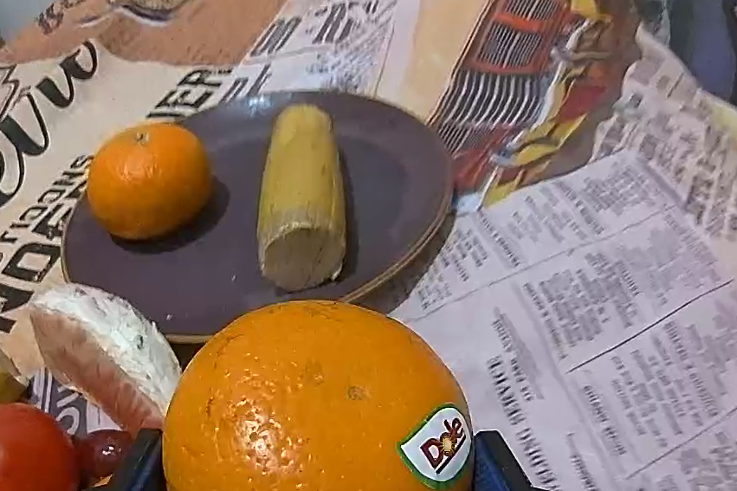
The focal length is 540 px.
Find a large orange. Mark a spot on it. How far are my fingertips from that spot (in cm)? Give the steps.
Where the fingertips would meet: pixel (319, 456), depth: about 12.9 cm
Large orange: pixel (319, 452), depth: about 9.0 cm
Forward = object depth - fingertip depth = 9.0 - 12.9 = -3.9 cm
Right of the fingertips: about 0.0 cm
Down from the fingertips: about -1.2 cm
Total distance = sqrt(forward^2 + right^2 + down^2) = sqrt((-3.9)^2 + 0.0^2 + (-1.2)^2) = 4.1 cm
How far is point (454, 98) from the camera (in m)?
0.294
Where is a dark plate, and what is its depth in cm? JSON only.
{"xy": [193, 280], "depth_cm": 23.6}
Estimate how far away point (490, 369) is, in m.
0.184
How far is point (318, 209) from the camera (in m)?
0.199
